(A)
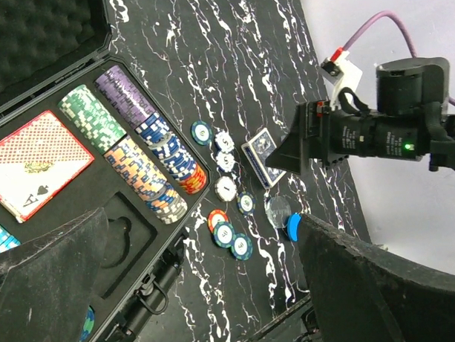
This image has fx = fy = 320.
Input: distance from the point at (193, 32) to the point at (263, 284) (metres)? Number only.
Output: 0.437
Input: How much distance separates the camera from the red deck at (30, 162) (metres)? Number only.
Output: 0.279
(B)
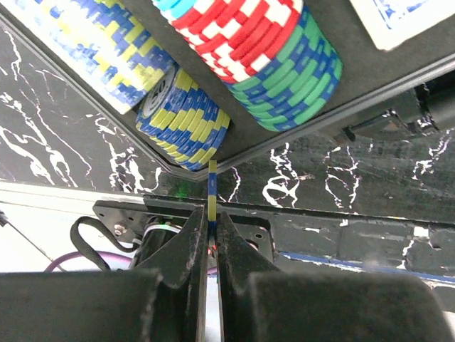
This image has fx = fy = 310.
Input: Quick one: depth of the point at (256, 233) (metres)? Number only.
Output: 0.288
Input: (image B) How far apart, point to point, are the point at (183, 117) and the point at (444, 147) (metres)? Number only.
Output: 0.150
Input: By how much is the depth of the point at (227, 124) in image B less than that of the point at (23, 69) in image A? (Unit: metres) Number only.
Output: 0.159
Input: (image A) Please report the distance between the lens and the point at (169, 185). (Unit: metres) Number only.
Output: 0.376
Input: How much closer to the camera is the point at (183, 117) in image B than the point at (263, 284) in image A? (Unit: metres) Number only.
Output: 0.396
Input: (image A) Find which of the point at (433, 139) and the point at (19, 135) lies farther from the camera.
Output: point at (433, 139)
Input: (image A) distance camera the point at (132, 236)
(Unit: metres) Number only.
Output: 0.350
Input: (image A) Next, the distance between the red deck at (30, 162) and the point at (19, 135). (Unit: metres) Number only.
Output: 0.027
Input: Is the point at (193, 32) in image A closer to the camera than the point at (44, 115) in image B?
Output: no
